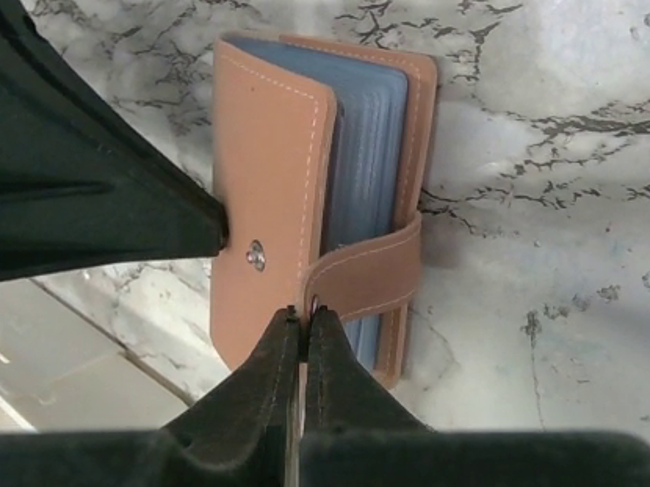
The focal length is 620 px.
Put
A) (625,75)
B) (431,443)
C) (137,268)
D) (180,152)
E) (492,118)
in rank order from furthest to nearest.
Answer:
(137,268), (180,152), (492,118), (625,75), (431,443)

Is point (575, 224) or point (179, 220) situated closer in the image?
point (575, 224)

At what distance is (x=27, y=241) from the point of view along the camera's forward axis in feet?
0.586

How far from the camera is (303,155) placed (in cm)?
14.7

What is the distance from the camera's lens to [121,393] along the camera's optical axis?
0.280 m

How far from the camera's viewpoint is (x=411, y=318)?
192 mm

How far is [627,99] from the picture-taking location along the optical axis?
0.136m

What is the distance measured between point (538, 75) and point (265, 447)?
0.376ft

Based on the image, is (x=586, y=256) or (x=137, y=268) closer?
(x=586, y=256)

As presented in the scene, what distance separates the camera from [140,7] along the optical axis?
0.232 m

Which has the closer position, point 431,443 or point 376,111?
point 431,443

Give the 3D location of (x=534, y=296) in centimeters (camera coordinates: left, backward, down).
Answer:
(-5.6, -16.3, 1.4)

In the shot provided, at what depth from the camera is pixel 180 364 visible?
11.17 inches

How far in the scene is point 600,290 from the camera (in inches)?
5.97

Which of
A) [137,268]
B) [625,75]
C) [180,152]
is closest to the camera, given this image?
[625,75]

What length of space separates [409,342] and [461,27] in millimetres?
95

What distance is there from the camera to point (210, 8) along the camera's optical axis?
0.209 metres

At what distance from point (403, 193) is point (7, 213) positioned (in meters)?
0.112

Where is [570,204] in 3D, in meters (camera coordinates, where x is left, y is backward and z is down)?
(-0.061, -0.150, -0.010)

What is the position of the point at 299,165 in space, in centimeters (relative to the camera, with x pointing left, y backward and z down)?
(0.6, -14.9, -1.9)

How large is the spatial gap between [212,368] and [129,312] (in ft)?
0.195

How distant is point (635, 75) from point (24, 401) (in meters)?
0.258

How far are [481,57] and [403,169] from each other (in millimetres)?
36
